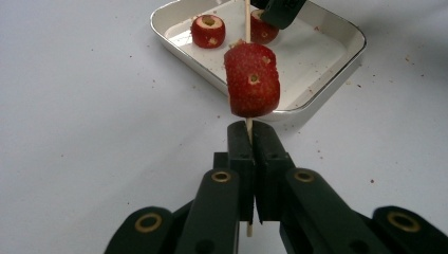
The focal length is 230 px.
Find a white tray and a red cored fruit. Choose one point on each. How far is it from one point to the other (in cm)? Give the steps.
White tray: at (318, 47), depth ≈ 21.5 cm
Red cored fruit: at (207, 26), depth ≈ 18.4 cm
Gap in the image plane ≈ 10.3 cm
Depth gap = 21.5 - 18.4 = 3.1 cm
Distance = √(gap in the image plane² + depth gap²) = √(10.3² + 3.1²) = 10.8 cm
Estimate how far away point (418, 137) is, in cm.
16.8
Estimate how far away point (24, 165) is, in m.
0.128
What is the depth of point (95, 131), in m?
0.145
